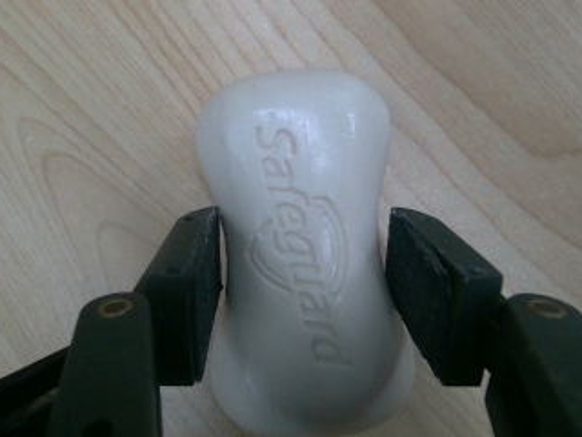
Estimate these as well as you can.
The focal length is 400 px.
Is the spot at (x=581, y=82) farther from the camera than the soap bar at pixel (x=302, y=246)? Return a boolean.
True

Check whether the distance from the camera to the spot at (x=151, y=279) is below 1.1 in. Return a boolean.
False

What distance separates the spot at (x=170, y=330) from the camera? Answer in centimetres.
Looks like 6.9 cm.

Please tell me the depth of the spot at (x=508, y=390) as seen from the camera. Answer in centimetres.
It's about 6.4 cm away.

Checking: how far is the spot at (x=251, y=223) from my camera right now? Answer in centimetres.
It's 8.6 cm away.

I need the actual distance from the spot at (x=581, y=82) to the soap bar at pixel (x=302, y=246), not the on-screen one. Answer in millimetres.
104 mm or so.

